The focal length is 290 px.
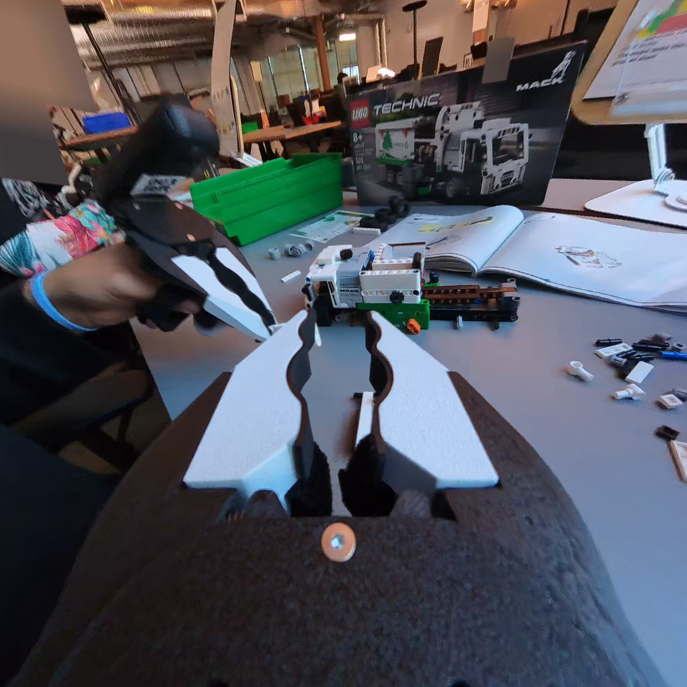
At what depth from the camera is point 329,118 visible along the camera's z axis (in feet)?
15.390

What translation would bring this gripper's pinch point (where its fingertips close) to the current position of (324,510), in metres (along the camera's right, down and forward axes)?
(-0.011, 0.117, 0.023)

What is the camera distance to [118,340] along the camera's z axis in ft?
1.084

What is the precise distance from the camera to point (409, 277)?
0.840 ft

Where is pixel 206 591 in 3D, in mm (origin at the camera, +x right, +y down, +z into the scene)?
(-21, 38, 44)

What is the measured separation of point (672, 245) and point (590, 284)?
0.421 feet

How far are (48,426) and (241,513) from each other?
0.430 meters

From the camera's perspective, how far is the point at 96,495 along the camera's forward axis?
0.791 feet

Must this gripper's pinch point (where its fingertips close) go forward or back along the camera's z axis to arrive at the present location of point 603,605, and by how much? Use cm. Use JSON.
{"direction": "back", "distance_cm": 10.7}

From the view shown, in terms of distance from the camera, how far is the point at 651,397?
0.195 m

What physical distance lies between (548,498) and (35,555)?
26.8cm

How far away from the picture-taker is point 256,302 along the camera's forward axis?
0.268 meters

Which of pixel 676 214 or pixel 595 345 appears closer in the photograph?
pixel 595 345

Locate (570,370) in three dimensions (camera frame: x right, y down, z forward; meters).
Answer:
(0.172, 0.021, 0.219)

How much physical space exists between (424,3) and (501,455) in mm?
7231

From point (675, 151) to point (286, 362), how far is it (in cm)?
151.9

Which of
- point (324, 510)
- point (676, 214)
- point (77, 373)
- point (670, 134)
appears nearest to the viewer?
point (324, 510)

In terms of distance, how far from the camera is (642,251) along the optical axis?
321 mm

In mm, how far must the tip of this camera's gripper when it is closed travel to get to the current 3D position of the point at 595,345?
227

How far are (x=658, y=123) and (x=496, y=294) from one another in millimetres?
328

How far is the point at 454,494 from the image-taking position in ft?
0.199

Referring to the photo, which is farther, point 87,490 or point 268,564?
point 87,490

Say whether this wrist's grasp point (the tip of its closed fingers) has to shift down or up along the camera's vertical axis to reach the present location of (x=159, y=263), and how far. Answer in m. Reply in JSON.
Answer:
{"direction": "up", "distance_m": 0.046}

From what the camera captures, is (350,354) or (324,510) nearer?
(324,510)

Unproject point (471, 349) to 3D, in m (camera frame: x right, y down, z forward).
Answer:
(0.115, 0.006, 0.258)

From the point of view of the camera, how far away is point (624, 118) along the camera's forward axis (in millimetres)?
343

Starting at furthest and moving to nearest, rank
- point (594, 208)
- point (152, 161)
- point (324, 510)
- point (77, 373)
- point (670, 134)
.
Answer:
point (670, 134)
point (594, 208)
point (77, 373)
point (152, 161)
point (324, 510)
